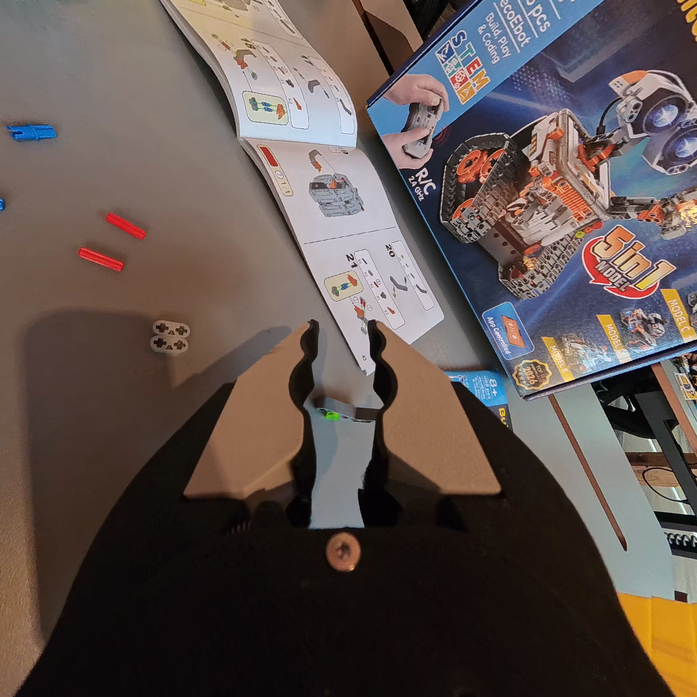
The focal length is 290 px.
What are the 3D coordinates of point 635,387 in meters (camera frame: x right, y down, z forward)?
(1.390, 0.187, 1.418)

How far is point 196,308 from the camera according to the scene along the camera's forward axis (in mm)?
154

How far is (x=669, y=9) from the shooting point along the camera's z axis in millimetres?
191

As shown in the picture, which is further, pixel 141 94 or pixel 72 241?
pixel 141 94

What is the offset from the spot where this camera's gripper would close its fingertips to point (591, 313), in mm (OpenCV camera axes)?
(208, -16, 94)

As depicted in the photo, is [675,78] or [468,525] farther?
[675,78]

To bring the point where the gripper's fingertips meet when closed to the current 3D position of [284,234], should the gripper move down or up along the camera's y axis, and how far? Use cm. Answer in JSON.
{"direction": "up", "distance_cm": 6.6}

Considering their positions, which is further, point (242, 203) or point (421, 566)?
point (242, 203)

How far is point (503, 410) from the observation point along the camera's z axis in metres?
0.296

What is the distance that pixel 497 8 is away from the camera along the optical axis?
0.723ft

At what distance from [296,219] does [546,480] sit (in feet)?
0.655

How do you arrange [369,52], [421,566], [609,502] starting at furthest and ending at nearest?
[609,502]
[369,52]
[421,566]

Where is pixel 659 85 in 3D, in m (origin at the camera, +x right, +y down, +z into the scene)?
(0.213, -0.181, 0.201)

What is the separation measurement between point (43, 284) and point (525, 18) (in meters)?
0.351

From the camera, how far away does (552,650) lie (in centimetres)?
4.0

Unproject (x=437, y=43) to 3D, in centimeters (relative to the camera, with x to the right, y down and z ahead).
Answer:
(7.3, -25.1, 24.0)

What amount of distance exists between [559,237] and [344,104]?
21.7 centimetres

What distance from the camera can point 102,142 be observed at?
15.0cm

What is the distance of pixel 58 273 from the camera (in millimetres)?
125

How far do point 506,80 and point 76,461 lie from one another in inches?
14.18

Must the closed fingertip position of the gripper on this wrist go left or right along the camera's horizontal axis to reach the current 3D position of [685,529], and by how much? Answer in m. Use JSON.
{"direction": "right", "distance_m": 1.832}

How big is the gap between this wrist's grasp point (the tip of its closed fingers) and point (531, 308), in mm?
200

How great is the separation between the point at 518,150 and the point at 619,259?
11.8 centimetres

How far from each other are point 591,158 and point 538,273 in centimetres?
8.8

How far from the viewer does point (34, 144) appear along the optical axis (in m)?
0.133

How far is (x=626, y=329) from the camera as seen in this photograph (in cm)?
24.2

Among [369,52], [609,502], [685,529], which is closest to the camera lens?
[369,52]
